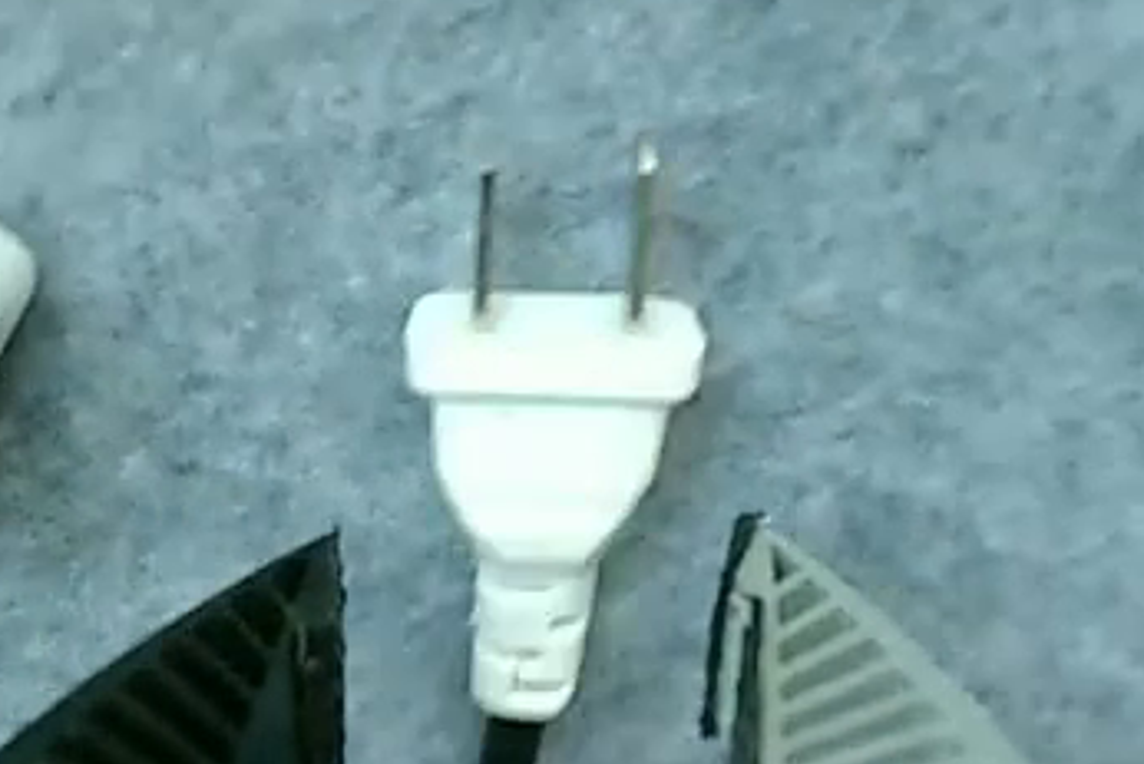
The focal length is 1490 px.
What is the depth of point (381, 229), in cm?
13.0
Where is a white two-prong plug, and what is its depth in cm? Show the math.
Location: (553, 388)
Edges: (436, 463), (669, 415)
Size in pixels = sqrt((669 - 436)**2 + (463 - 415)**2) = 238 px
True size ~ 2.0 cm
Distance from the camera = focal length * true size / size in pixels = 1490 * 2.0 / 238 = 12.5 cm
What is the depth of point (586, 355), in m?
0.12
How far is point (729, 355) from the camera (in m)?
0.13
